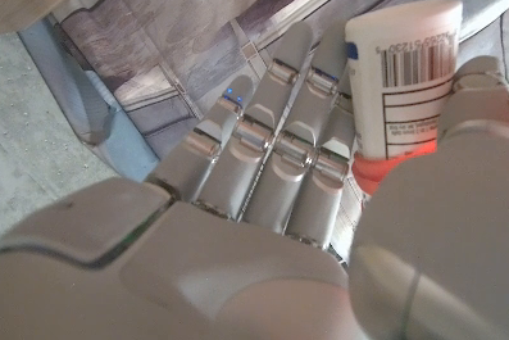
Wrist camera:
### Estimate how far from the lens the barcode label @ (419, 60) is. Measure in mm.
91

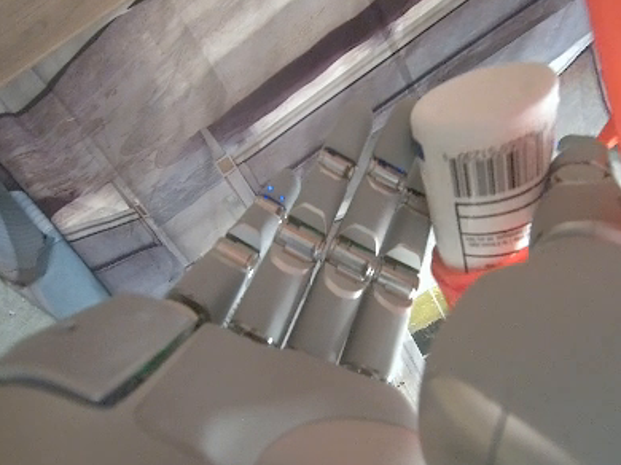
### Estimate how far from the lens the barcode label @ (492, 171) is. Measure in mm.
91

